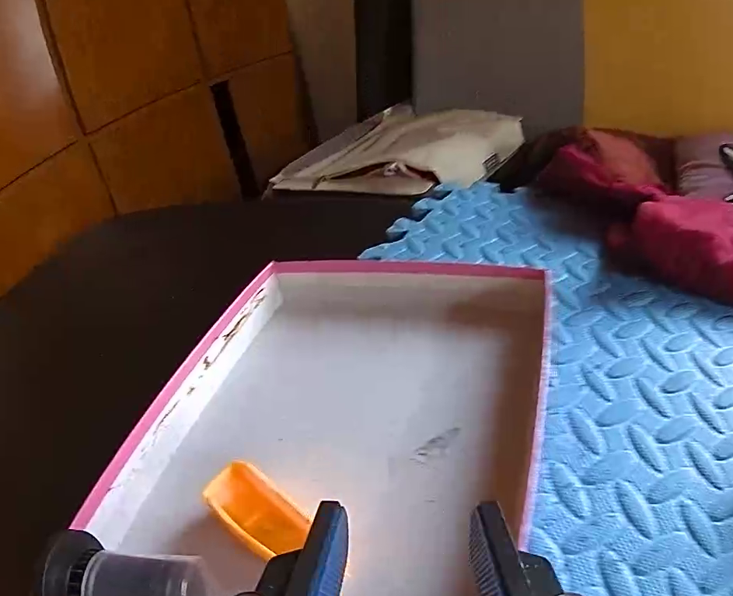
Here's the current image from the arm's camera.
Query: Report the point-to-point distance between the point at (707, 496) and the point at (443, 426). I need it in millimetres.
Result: ~131 millimetres
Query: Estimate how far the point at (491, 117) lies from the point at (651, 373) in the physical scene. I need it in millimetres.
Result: ~629 millimetres
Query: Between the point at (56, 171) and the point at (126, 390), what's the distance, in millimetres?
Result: ~736 millimetres
